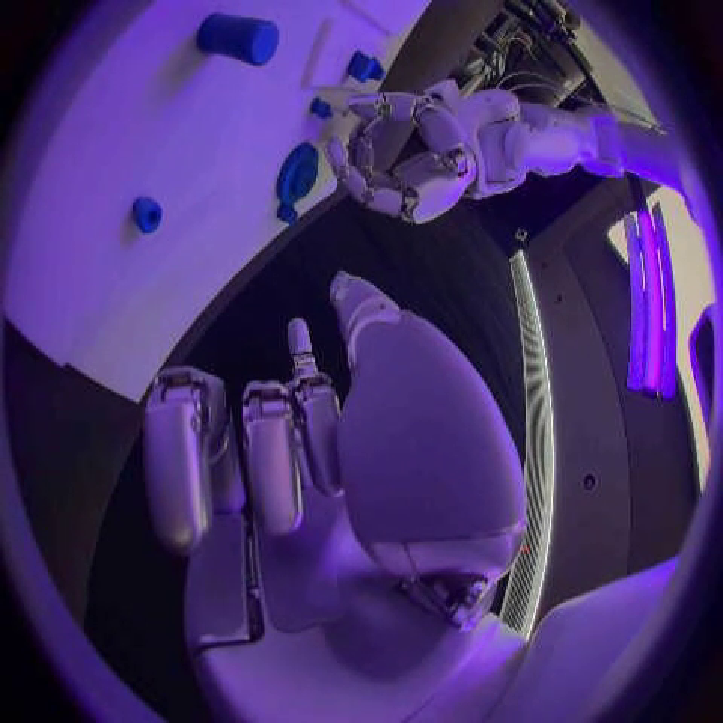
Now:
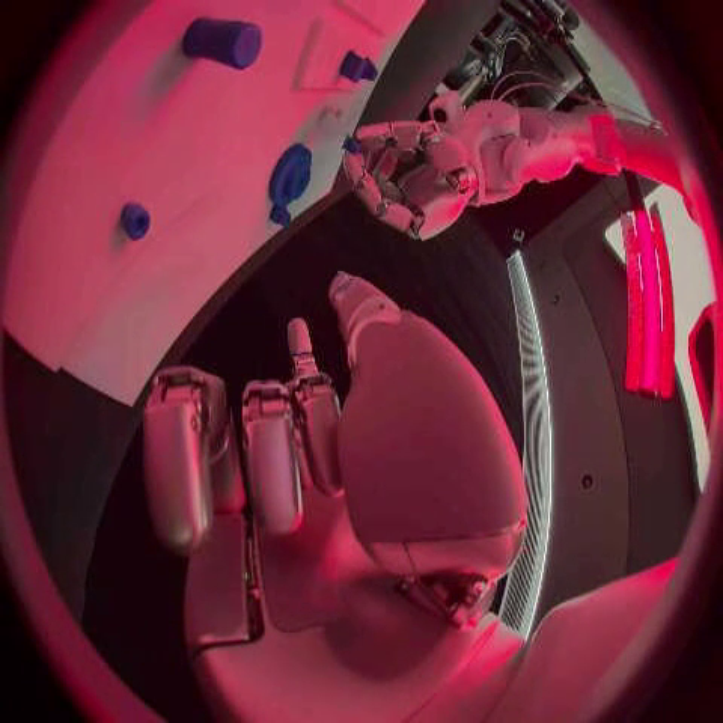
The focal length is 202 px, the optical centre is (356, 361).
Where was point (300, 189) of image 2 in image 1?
[307, 187]
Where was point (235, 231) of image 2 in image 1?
[243, 228]
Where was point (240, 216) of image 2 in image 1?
[247, 213]
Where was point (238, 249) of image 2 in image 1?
[245, 247]
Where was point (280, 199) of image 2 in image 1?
[288, 197]
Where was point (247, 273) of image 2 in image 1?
[253, 271]
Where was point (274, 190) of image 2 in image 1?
[282, 188]
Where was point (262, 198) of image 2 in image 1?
[270, 195]
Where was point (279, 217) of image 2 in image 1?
[285, 215]
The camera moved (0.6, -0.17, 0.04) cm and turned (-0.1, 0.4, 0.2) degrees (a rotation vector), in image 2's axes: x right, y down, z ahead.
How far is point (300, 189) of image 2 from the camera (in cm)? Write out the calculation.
In image 1: (307, 187)
Lens distortion: too large to triangulate
Estimated depth ≈ 19.5 cm
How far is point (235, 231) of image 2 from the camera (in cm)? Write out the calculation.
In image 1: (243, 228)
Lens distortion: too large to triangulate
Estimated depth ≈ 16.9 cm
